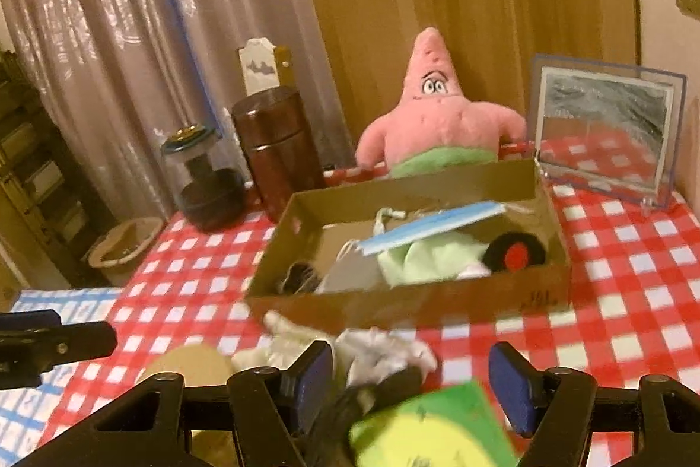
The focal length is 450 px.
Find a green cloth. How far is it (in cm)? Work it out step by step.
Position in the image: (436, 159)
Endpoints: (390, 167), (488, 150)
Size in pixels = sqrt((488 - 390)**2 + (167 - 150)**2) = 99 px
Real size ~ 13.5 cm
Distance = focal length * real size / size in pixels = 450 * 13.5 / 99 = 61.4 cm
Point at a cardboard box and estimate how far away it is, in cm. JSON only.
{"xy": [317, 221], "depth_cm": 62.9}
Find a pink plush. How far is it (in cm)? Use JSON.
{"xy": [433, 118], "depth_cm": 56.6}
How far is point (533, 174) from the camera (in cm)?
56.5
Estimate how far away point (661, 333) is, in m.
0.376
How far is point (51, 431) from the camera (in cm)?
39.7
